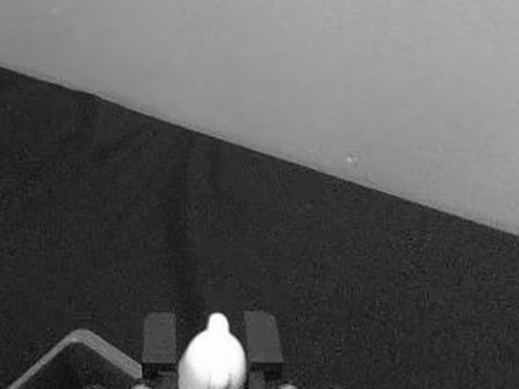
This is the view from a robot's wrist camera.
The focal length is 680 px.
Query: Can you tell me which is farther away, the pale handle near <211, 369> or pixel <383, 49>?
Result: pixel <383, 49>
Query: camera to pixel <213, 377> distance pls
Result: 5.9 in
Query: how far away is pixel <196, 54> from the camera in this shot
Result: 20.3 in
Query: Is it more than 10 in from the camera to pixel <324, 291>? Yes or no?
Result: yes
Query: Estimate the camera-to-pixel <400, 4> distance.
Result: 15.9 in
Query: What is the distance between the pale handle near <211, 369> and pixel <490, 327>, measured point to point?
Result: 10.6 in
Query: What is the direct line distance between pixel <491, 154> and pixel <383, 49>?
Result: 3.6 in
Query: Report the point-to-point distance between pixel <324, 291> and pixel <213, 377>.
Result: 10.3 in
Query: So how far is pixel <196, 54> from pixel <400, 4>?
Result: 6.8 in
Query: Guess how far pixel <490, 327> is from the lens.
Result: 15.1 in
